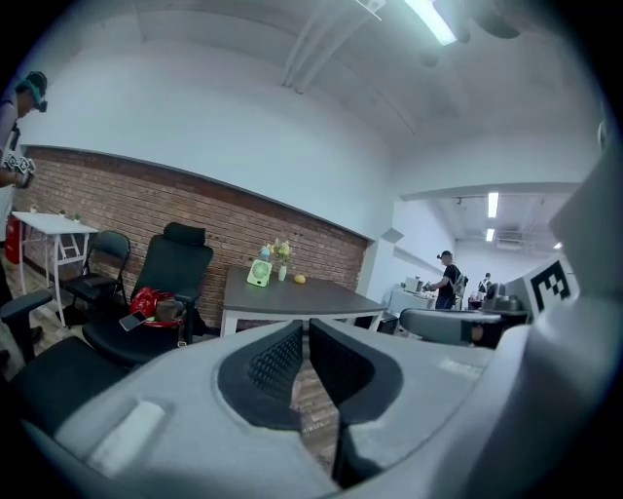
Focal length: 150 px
Find the depth of the spot at (276, 248). Measure in meters. Digits only.
1.20
Estimate the distance from the camera to the desk at (291, 296). Measure in meters. Digits only.
0.90
The fan at (258, 272) — depth, in meters? Digits only.
0.95
distance camera the spot at (378, 269)
Measure in meters. Digits only.
1.99
Looking at this photo, what's the depth of the spot at (321, 227), in meters? Digits only.
1.70
